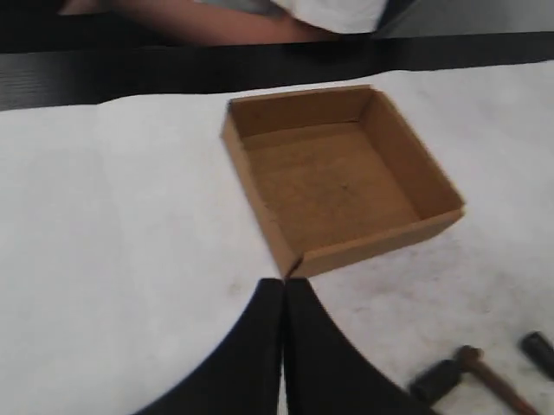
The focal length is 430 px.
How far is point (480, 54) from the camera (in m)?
0.59
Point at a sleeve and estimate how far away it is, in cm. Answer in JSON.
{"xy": [339, 16], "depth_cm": 49.5}
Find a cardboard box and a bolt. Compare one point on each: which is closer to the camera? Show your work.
Cardboard box: pixel (343, 185), depth ≈ 37.7 cm
Bolt: pixel (468, 356), depth ≈ 29.3 cm
Comparison: 29.3 < 37.7
Closer: bolt
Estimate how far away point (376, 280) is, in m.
0.33
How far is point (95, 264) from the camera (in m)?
0.28
